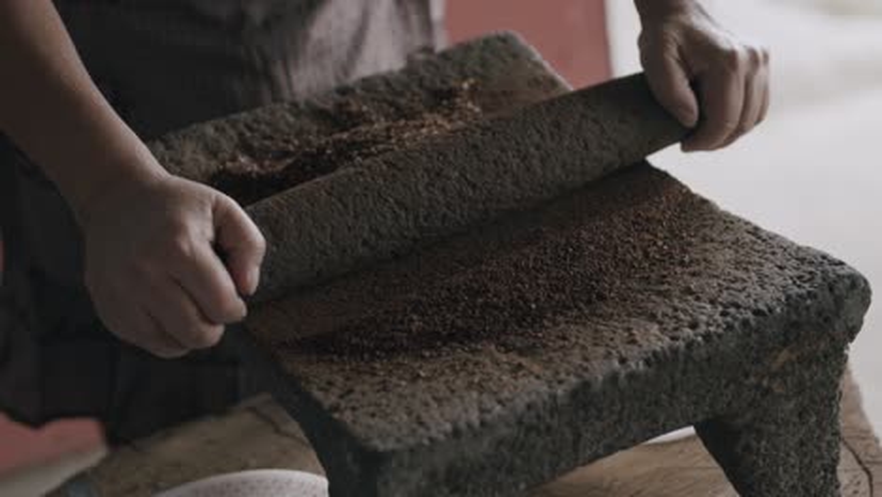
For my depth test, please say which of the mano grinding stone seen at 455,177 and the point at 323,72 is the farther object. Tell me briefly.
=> The point at 323,72 is more distant.
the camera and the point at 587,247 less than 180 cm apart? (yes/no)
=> yes
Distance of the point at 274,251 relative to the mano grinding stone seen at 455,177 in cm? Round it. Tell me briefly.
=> Straight line: 13 cm.
